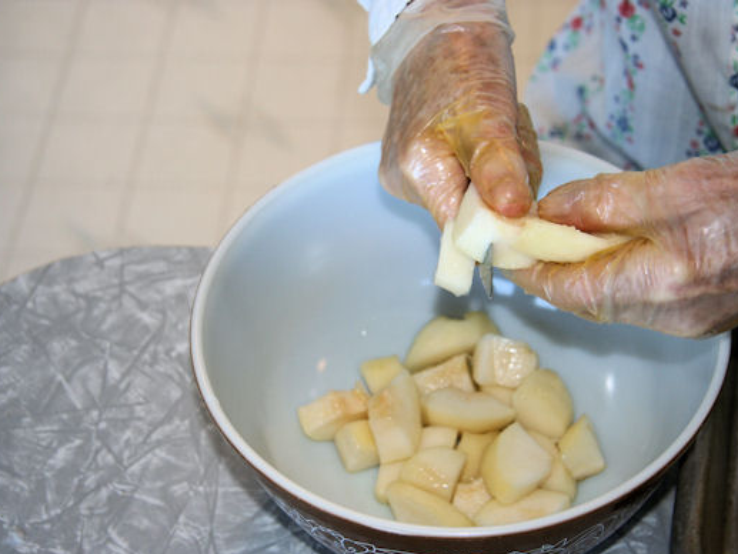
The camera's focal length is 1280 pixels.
* **width of the bowl rim:** 8 inches
* **the cut pear chunk at pixel (561, 242) camera depth:** 22 inches
* **Euclidean distance the cut pear chunk at pixel (561, 242) to the bowl rim at pixel (391, 523):** 6 inches
